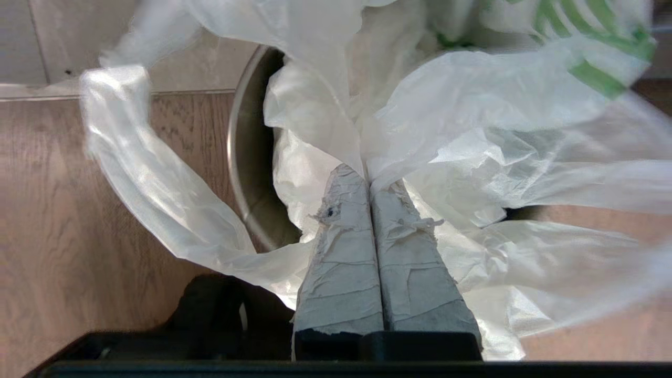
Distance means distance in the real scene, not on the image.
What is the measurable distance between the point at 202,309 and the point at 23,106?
44.2 centimetres

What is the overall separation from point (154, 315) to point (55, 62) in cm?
44.2

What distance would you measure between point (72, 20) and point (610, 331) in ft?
3.199

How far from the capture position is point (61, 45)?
19.89 inches

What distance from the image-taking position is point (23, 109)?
538 millimetres

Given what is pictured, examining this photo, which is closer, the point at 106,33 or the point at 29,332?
the point at 106,33

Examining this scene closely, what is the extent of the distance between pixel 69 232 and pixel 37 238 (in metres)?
0.066

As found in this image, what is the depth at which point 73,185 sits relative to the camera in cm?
56.1

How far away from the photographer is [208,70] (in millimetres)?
495

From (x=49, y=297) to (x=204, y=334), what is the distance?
433 mm

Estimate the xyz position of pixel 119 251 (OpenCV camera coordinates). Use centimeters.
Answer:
(-37.9, 10.3, 58.5)

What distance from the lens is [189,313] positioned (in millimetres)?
457

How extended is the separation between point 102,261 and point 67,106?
10.52 inches

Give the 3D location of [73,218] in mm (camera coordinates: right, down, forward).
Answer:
(-453, 46, 577)

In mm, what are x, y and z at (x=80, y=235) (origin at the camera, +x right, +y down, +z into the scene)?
(-448, 76, 585)

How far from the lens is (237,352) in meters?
0.390

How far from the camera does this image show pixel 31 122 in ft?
1.777

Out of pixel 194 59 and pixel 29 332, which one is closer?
pixel 194 59

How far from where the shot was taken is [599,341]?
1.836 ft

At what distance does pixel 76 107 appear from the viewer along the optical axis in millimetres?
528

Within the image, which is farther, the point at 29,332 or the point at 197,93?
the point at 29,332
